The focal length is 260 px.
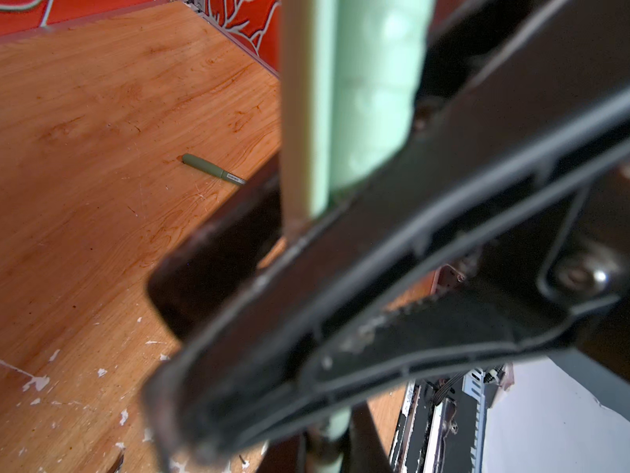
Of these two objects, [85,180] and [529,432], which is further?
[529,432]

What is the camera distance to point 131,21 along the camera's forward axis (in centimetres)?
46.7

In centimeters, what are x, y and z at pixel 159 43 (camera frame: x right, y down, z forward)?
(-27.9, -32.4, 46.9)

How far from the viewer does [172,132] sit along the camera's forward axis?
1.321ft

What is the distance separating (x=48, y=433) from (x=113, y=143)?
1.005 feet

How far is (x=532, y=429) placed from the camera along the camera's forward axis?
41.3 cm

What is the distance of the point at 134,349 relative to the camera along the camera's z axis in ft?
0.916

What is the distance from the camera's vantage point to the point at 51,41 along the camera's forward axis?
0.392 meters

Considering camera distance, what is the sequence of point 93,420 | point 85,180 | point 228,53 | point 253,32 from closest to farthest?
point 93,420 → point 85,180 → point 228,53 → point 253,32

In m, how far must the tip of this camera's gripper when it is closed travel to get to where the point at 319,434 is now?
0.035

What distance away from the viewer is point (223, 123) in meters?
0.445

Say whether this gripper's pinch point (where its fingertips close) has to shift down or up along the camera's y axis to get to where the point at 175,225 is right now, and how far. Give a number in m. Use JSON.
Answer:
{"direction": "up", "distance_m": 0.062}

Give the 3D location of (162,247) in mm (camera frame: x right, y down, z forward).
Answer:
(-187, 12, 329)

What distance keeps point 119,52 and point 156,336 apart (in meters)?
0.431

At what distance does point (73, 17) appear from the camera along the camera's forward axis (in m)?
0.437

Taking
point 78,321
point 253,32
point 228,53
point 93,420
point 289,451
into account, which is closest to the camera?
point 289,451

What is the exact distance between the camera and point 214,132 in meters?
0.432

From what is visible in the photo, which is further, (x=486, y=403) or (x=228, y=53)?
(x=228, y=53)

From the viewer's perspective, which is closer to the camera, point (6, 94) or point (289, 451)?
point (289, 451)

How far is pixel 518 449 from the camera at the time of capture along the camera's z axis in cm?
38.9

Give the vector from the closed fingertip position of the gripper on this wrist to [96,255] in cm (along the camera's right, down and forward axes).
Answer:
(-24.5, -2.8, 20.5)

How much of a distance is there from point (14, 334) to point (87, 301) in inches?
2.13

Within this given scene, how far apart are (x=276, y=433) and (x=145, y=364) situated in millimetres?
310

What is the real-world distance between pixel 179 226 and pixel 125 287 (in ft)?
0.291

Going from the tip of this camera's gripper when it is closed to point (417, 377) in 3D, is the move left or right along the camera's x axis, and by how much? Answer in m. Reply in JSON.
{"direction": "right", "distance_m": 0.017}

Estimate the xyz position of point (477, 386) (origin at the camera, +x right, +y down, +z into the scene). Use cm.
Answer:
(24.9, 21.5, 41.1)

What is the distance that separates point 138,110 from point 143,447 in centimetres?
39.9
